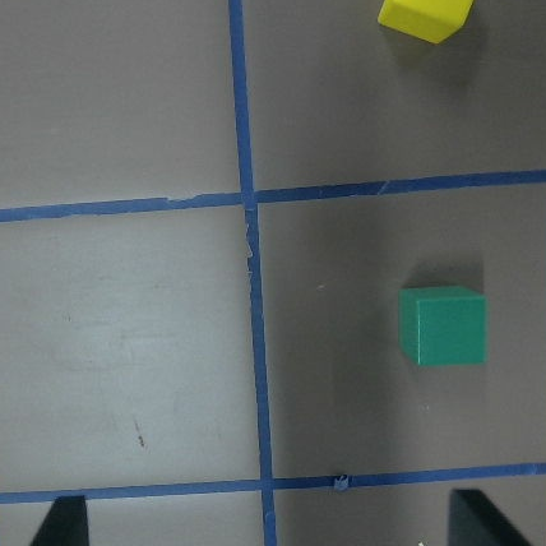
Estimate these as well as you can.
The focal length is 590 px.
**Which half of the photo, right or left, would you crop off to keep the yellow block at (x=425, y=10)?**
Left.

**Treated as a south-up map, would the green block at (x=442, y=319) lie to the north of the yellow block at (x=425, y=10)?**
Yes.

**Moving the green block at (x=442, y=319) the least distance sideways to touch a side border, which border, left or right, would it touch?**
Right.

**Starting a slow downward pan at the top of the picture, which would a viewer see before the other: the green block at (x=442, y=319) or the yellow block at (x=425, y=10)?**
The yellow block.

